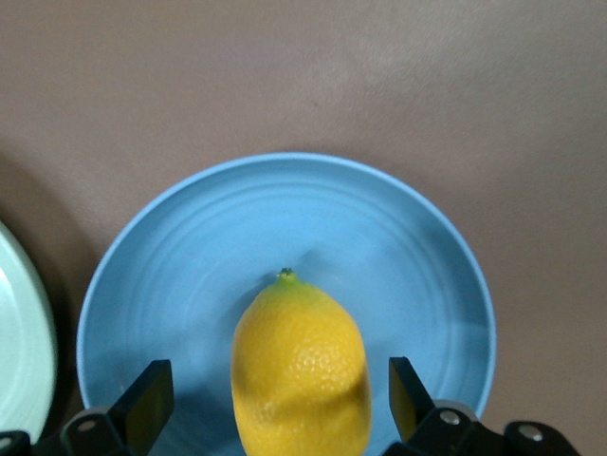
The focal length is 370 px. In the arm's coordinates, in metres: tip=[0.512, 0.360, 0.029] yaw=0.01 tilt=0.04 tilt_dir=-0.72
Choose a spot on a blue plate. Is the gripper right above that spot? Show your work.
Blue plate: pixel (172, 247)
Going straight down, the gripper lands at: (281, 363)
Offset right in the image ≈ -0.049 m
Offset up in the image ≈ 0.051 m
Image right, in the arm's axes = (cos(yaw), sin(yaw)) = (cos(0.01), sin(0.01)) = (1.000, 0.010)
Image up, in the arm's axes = (-sin(yaw), cos(yaw)) = (-0.010, 1.000)
Move = offset right × image right + offset up × image up = -0.049 × (1.000, 0.010) + 0.051 × (-0.010, 1.000) = (-0.050, 0.051) m
Goal = tip + move = (0.512, 0.360) + (-0.050, 0.051) = (0.462, 0.411) m
Length of the move = √((-0.050)² + 0.051²) = 0.071 m
Lined up (within 0.02 m)? 0.071 ≥ 0.02, so no
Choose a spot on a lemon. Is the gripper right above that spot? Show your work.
Lemon: pixel (301, 365)
Going straight down, the gripper lands at: (281, 363)
Offset right in the image ≈ 0.008 m
Offset up in the image ≈ 0.014 m
Image right, in the arm's axes = (cos(yaw), sin(yaw)) = (cos(0.01), sin(0.01)) = (1.000, 0.010)
Image up, in the arm's axes = (-sin(yaw), cos(yaw)) = (-0.010, 1.000)
Move = offset right × image right + offset up × image up = 0.008 × (1.000, 0.010) + 0.014 × (-0.010, 1.000) = (0.008, 0.014) m
Goal = tip + move = (0.512, 0.360) + (0.008, 0.014) = (0.520, 0.374) m
Length of the move = √(0.008² + 0.014²) = 0.016 m
Lined up (within 0.02 m)? 0.016 < 0.02, so yes
